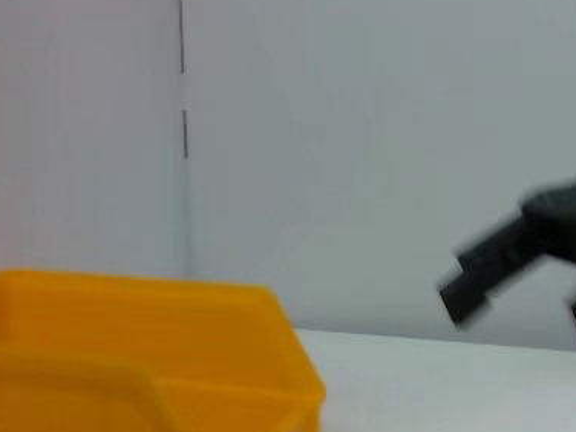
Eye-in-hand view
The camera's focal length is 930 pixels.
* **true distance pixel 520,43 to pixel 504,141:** 3.3 inches
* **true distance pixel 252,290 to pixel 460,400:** 8.7 inches
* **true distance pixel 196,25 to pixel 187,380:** 16.2 inches
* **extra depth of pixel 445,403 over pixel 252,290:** 5.3 inches
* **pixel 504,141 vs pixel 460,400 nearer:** pixel 460,400
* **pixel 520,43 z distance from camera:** 31.1 inches
